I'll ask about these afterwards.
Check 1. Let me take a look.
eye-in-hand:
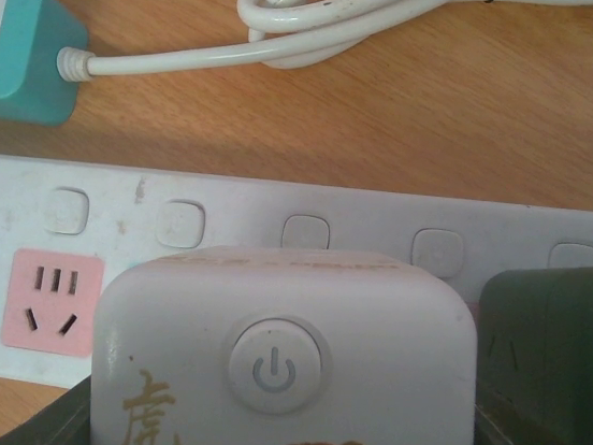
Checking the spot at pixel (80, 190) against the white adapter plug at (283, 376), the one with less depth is the white adapter plug at (283, 376).
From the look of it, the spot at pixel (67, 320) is 14 cm from the camera.
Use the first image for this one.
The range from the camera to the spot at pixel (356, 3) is 13 cm.
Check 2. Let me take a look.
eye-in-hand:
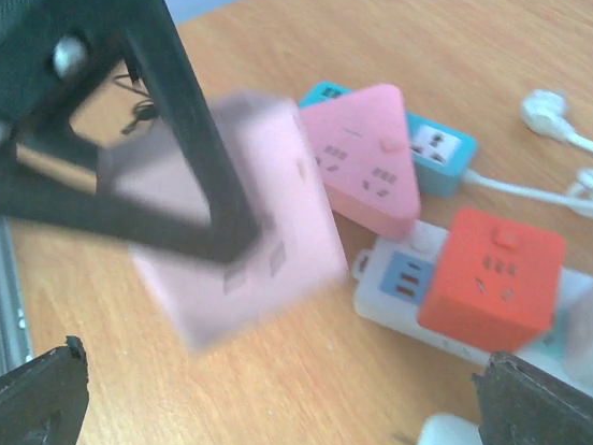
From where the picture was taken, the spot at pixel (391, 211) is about 29 cm away.
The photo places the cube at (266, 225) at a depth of 12 cm.
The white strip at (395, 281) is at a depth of 29 cm.
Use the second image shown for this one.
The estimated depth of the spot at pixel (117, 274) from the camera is 35 cm.
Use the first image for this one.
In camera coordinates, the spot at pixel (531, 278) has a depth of 11 cm.
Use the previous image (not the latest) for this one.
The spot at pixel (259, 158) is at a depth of 17 cm.
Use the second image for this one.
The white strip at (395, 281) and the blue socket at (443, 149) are 13 cm apart.
